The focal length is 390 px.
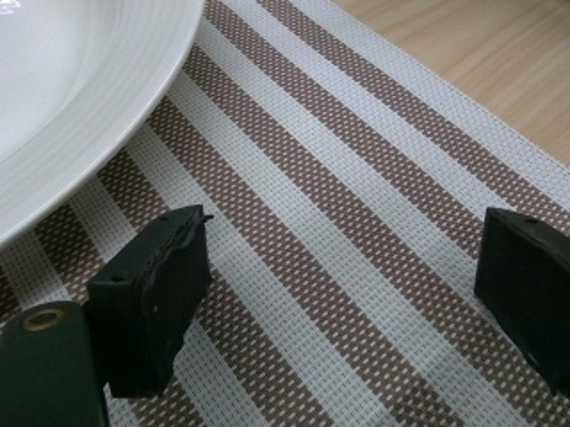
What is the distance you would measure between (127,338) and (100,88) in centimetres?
6.9

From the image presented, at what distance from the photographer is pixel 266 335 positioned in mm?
97

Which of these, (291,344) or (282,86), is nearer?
(291,344)

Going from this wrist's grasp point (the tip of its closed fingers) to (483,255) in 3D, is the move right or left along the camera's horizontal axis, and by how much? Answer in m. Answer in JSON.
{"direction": "right", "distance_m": 0.028}

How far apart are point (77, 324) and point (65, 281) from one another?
0.190 ft

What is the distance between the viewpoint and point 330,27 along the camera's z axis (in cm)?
15.6

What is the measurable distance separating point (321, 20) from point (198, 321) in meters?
0.13

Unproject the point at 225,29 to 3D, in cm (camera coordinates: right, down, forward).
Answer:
(-2.4, -7.5, 15.8)

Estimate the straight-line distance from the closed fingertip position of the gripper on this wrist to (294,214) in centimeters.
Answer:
1.6

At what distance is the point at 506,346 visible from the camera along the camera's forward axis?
91 millimetres

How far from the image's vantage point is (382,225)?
11.0cm

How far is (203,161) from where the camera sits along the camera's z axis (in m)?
0.13

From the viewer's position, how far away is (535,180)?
4.49 inches

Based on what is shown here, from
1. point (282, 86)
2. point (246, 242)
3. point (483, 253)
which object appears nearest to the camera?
point (483, 253)

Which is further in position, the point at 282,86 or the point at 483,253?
the point at 282,86

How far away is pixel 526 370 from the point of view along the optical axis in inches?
3.47

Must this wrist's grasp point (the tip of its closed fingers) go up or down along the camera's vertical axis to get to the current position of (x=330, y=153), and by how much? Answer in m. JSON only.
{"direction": "up", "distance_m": 0.027}

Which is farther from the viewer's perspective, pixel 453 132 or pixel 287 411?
pixel 453 132

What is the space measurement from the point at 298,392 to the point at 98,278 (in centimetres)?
5.3

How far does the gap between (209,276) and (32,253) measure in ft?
0.17

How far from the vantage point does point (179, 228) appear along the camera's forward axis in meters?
0.08

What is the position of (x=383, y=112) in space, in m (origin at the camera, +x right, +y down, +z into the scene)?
(0.034, -0.035, 0.131)

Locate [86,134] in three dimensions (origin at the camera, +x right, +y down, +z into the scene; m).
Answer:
(-0.045, -0.018, 0.091)

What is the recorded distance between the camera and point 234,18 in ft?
0.53

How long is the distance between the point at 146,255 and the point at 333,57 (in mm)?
111

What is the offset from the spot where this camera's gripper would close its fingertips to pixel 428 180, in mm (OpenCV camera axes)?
(27, -18, 4)

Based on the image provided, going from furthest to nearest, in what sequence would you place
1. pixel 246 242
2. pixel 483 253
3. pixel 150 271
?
pixel 246 242 → pixel 483 253 → pixel 150 271
